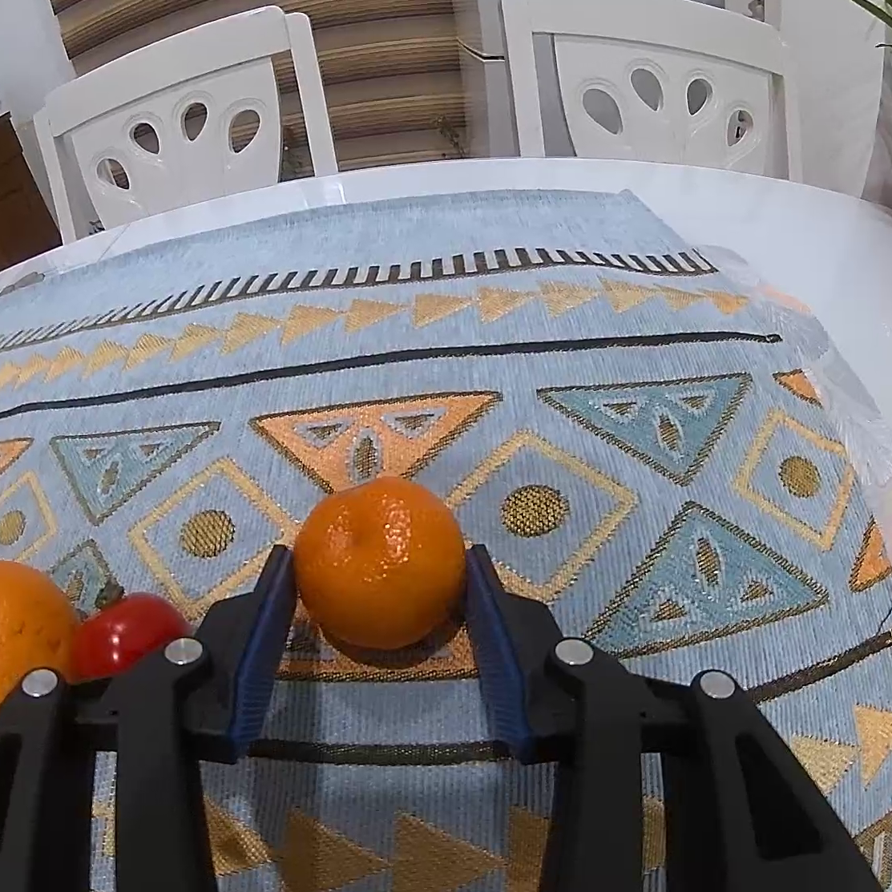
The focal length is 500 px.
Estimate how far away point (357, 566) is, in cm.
10.7
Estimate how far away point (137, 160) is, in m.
0.479
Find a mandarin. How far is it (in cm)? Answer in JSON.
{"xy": [381, 561], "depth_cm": 10.6}
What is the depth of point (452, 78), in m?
1.242
